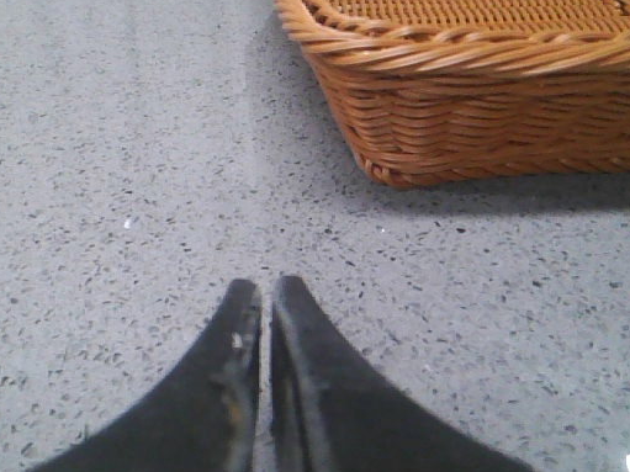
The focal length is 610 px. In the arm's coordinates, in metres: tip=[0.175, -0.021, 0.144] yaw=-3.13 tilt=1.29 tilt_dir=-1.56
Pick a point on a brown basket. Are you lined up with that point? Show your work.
Brown basket: pixel (460, 68)
Spot straight below the gripper: (253, 462)
Offset right in the picture ≈ 0.054 m
Offset up in the picture ≈ 0.079 m
Picture right, in the arm's axes = (cos(yaw), sin(yaw)) = (cos(-3.13), sin(-3.13)) = (-1.000, -0.012)
Picture up, in the arm's axes = (-sin(yaw), cos(yaw)) = (0.012, -1.000)
Move = offset right · picture right + offset up · picture up = 0.054 · (-1.000, -0.012) + 0.079 · (0.012, -1.000) = (-0.053, -0.080) m
Goal = tip + move = (0.175, -0.021) + (-0.053, -0.080) = (0.122, -0.101) m
Length of the move = √((-0.053)² + (-0.080)²) = 0.096 m
Lined up (within 0.02 m)? 0.096 ≥ 0.02, so no
